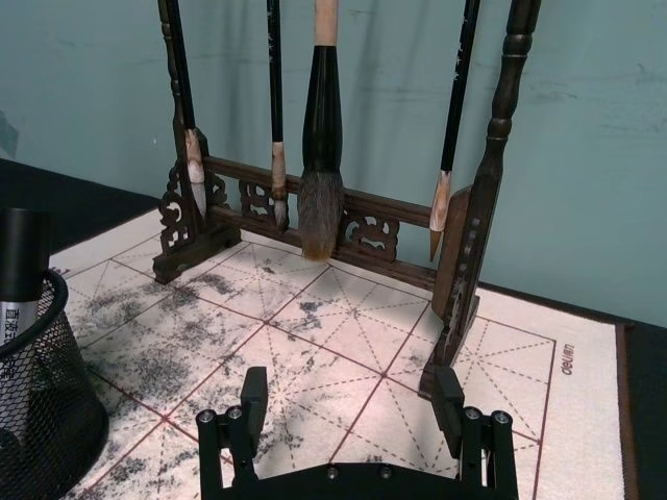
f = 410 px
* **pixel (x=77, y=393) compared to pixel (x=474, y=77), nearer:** pixel (x=77, y=393)
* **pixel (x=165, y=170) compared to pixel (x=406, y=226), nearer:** pixel (x=406, y=226)
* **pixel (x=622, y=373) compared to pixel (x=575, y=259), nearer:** pixel (x=622, y=373)
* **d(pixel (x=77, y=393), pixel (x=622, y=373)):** 0.34 m
